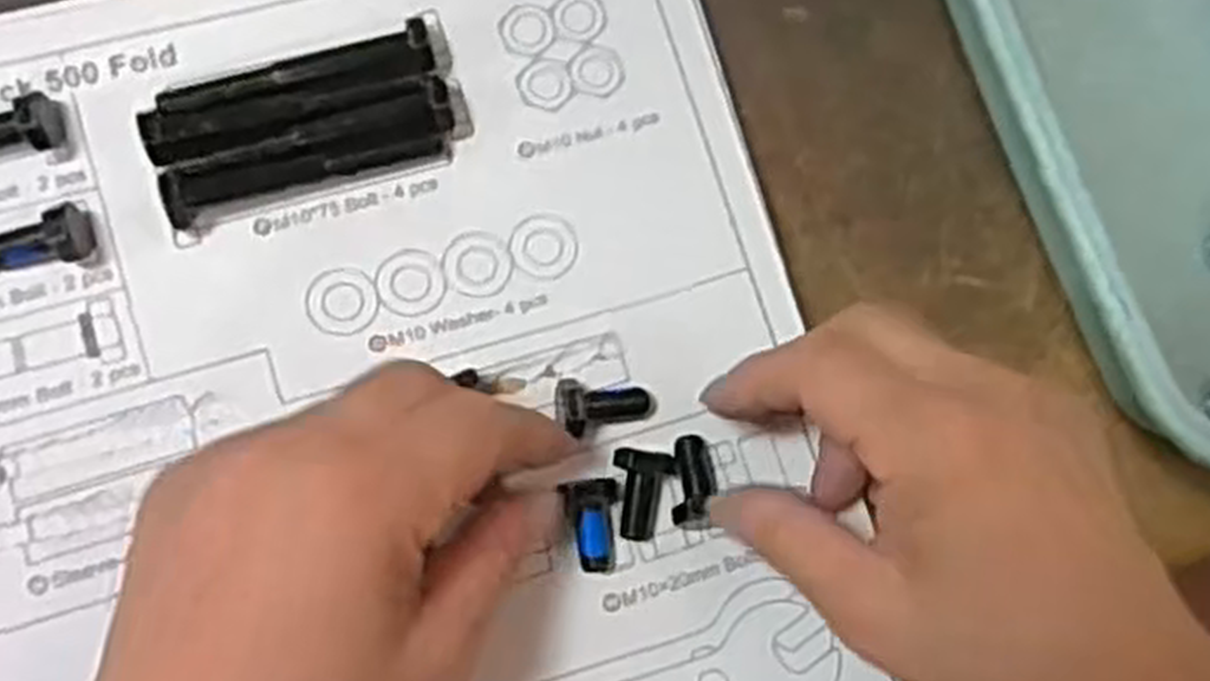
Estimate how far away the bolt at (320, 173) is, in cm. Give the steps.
Edge pixels: (162, 202), (449, 155)
True span ≈ 8.5 cm
Span in the image = sqrt((449 - 162)^2 + (202 - 155)^2) = 291 px
Focal length ≈ 1190 px
Distance = focal length * true span / span in the image = 1190 * 8.5 / 291 = 34.8 cm
